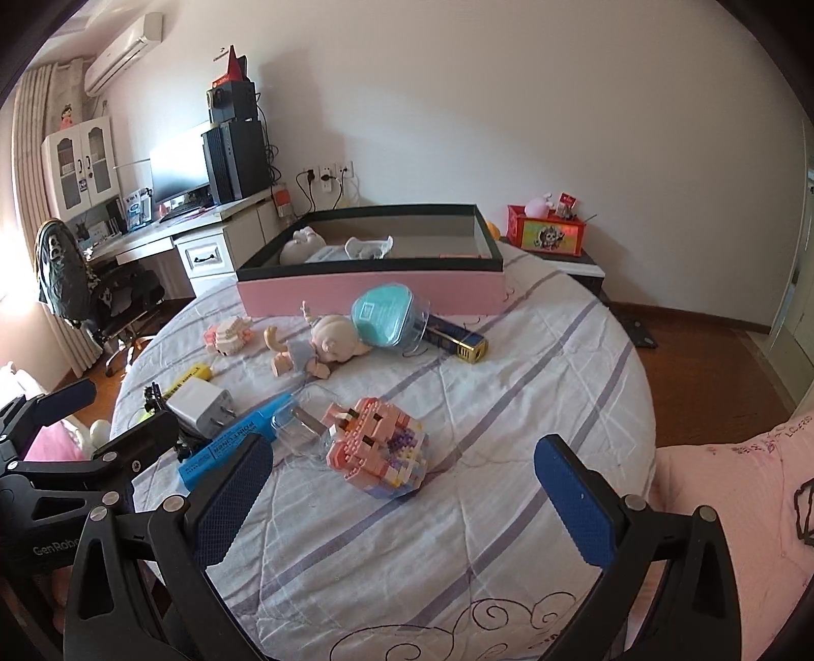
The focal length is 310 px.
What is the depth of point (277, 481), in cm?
17.0
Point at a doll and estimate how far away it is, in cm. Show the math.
Pixel: (335, 340)
Edge pixels: (273, 372), (347, 318)
Span in the image = sqrt((347 - 273)**2 + (372 - 318)**2) = 92 px
True span ~ 7.4 cm
Depth = focal length * true span / span in the image = 310 * 7.4 / 92 = 24.9 cm
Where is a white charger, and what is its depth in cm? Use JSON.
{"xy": [199, 402], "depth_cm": 19.9}
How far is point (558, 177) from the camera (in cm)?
118.5
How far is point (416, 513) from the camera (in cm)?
15.1
